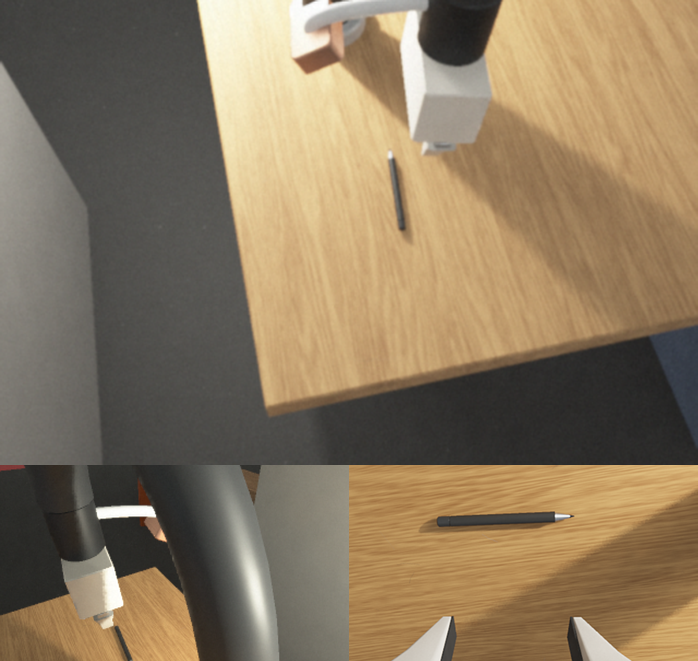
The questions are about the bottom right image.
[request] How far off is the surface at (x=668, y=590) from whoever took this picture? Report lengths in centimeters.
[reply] Estimated at 24.8 cm.
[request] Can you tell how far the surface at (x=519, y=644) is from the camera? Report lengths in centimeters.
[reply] Approximately 27.2 cm.
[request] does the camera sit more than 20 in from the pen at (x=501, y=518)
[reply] Nope
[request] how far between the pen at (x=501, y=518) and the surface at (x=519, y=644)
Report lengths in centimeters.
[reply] About 12.6 cm apart.
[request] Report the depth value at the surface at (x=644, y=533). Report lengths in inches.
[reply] I'd say 8.9 in.
